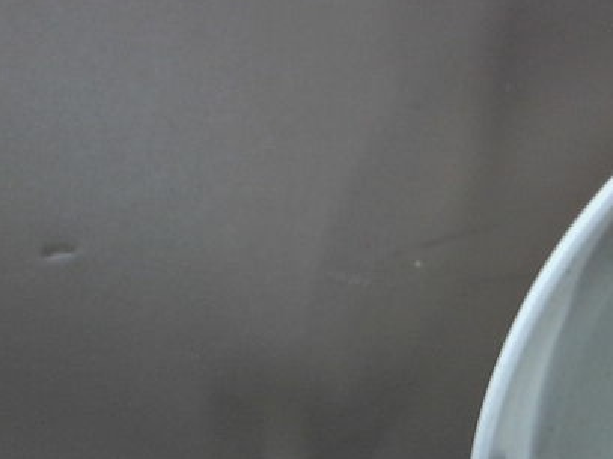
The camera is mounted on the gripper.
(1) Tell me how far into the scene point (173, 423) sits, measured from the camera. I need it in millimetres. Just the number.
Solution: 158
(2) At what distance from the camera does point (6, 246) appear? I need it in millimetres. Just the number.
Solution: 149
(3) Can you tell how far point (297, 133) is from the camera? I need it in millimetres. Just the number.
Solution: 146
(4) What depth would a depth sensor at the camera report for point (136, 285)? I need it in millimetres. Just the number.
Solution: 151
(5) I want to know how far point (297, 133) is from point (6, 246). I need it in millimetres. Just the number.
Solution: 64
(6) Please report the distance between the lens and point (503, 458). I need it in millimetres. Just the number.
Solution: 148
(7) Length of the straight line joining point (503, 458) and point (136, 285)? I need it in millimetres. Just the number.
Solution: 88
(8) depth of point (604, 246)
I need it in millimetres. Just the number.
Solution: 141
